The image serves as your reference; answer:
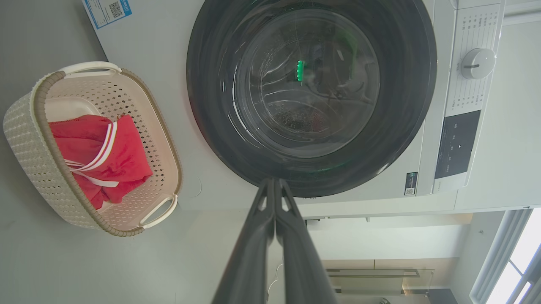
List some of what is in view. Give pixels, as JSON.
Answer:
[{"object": "white washing machine", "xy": [160, 38]}, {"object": "cream basket", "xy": [29, 134]}]

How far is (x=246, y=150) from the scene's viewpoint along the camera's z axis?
478mm
